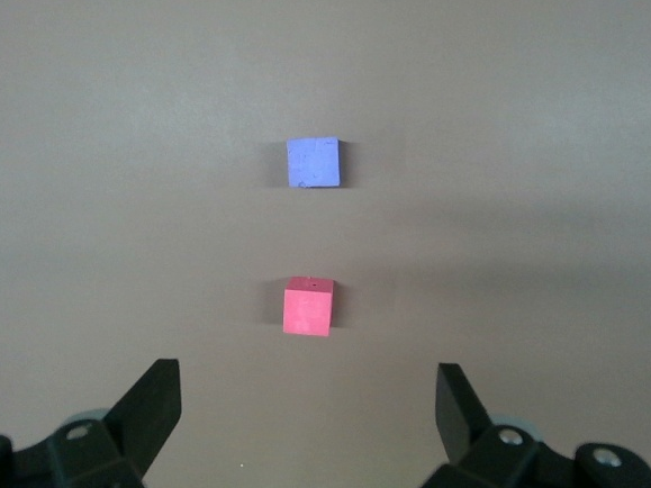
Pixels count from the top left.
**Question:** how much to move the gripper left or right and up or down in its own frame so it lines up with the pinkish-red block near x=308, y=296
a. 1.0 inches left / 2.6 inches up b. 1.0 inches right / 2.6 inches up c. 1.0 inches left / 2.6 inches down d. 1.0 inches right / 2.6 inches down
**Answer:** c

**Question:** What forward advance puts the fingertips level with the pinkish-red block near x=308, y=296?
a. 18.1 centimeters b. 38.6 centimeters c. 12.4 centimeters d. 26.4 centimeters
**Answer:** b

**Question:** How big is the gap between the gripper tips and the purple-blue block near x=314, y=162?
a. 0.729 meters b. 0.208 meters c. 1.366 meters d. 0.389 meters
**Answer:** d

